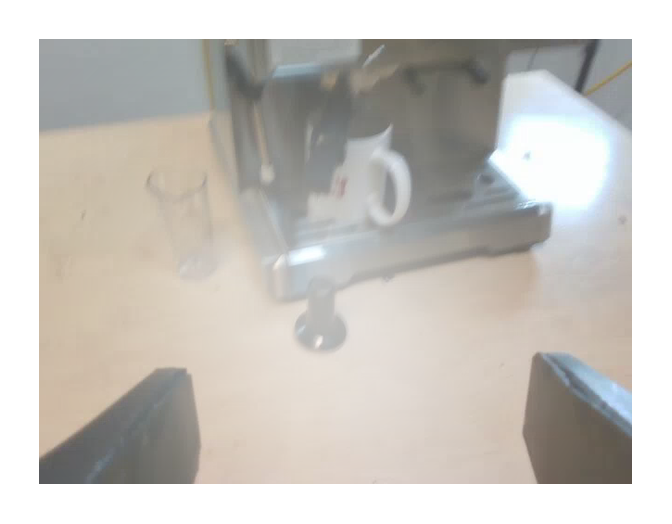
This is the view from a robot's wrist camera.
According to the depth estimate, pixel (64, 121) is forty-three inches from the camera.
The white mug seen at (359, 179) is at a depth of twenty-one inches.
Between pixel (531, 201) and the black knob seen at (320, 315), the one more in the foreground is the black knob seen at (320, 315).
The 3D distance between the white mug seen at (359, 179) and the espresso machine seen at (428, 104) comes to six inches.
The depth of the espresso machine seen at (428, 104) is twenty-four inches.
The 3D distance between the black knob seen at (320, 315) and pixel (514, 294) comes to nine inches.
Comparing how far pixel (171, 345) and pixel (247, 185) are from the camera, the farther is pixel (247, 185).
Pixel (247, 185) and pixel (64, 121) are twenty-seven inches apart.
